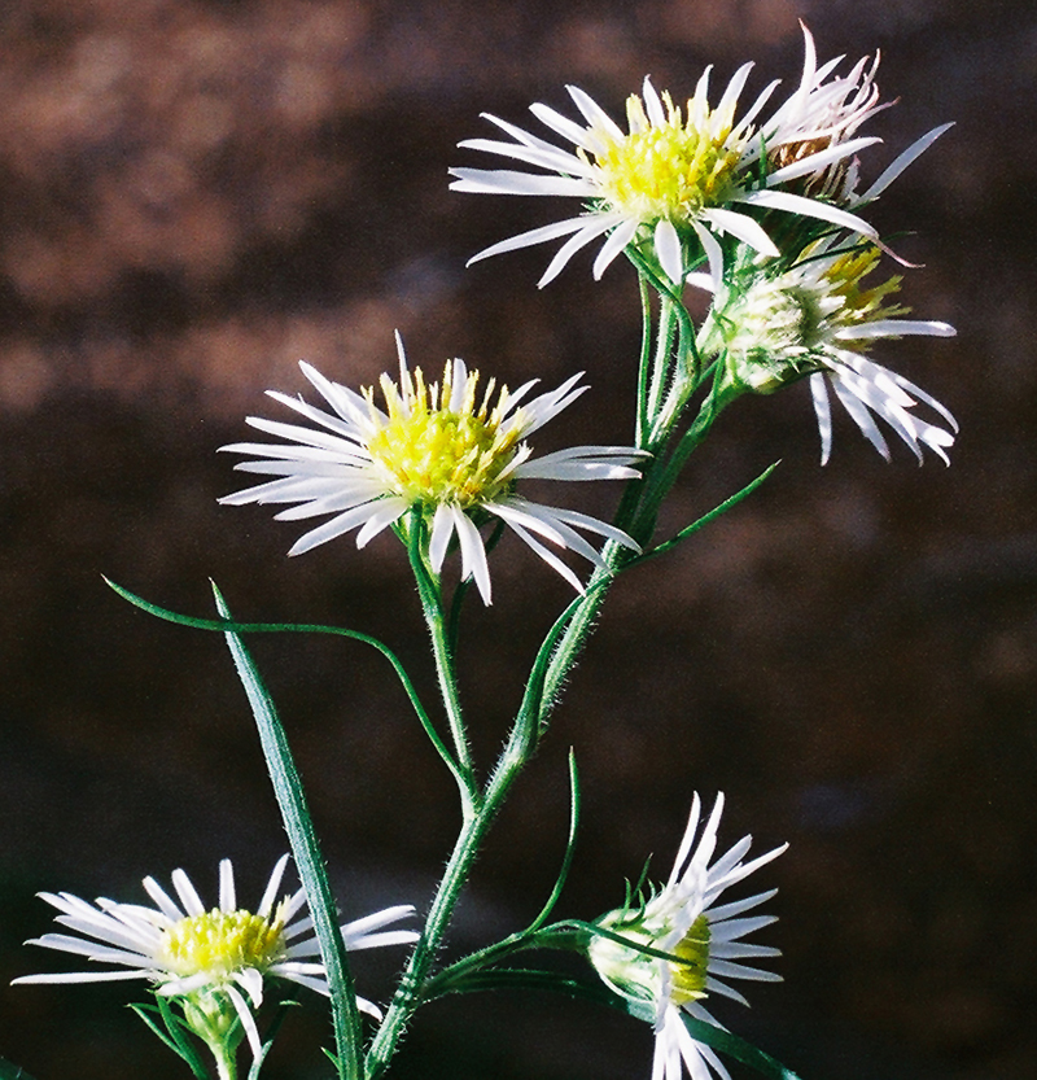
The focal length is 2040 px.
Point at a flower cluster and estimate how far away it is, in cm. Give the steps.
Position in the image: (692, 167)
Edges: (455, 187), (941, 129)
Size in pixels = sqrt((941 - 455)^2 + (187 - 129)^2) = 489 px
Physical size: about 1.9 cm
Depth = focal length * physical size / size in pixels = 2040 * 1.9 / 489 = 7.9 cm
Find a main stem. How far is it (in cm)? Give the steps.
Position in the image: (445, 908)
Edges: (370, 1079), (517, 724)
Size in pixels = sqrt((517 - 370)^2 + (1079 - 724)^2) = 384 px
Physical size: about 1.5 cm
Depth = focal length * physical size / size in pixels = 2040 * 1.5 / 384 = 8.0 cm
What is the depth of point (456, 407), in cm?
8.4
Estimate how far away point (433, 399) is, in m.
0.08
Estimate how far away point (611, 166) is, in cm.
8.2
